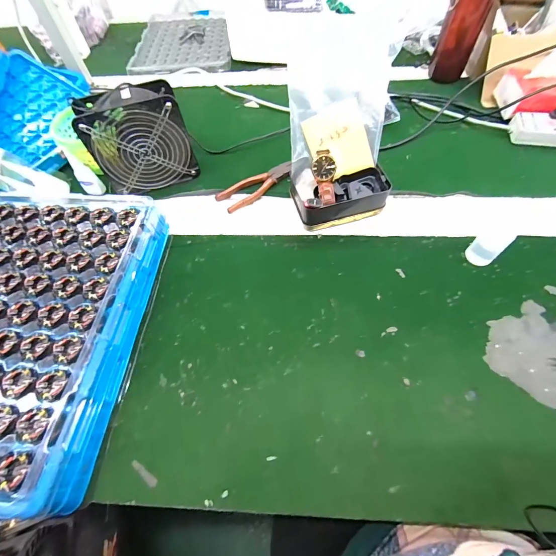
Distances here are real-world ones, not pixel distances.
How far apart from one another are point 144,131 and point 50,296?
0.27 meters

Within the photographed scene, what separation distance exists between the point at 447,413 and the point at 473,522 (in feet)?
0.32

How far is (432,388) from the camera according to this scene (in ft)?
1.17

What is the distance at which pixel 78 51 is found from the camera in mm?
664

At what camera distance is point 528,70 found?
53.7 centimetres

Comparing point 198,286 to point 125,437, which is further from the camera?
point 198,286

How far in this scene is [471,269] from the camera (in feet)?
1.40

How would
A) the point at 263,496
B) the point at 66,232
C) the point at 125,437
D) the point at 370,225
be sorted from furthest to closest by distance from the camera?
the point at 370,225, the point at 66,232, the point at 125,437, the point at 263,496

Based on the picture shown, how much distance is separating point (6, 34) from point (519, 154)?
1.20m

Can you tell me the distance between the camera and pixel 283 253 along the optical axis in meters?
0.46

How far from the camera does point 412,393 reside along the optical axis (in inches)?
13.96

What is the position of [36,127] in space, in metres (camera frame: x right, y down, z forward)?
(-0.478, -0.298, 0.586)

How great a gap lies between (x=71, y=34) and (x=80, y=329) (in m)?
0.69

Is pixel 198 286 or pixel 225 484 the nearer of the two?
pixel 225 484

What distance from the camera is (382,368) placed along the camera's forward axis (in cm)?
37.1

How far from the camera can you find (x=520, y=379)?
35.3cm

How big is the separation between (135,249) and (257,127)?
0.37 metres

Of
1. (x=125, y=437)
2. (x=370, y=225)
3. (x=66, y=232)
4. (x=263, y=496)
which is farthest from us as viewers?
(x=370, y=225)

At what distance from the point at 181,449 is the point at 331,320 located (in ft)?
0.77

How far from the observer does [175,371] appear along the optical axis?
0.38m

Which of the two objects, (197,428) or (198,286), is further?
(198,286)

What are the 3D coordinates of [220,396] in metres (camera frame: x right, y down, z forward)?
(-0.070, 0.146, 0.362)

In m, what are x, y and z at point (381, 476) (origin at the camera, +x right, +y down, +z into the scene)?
(0.110, 0.211, 0.314)
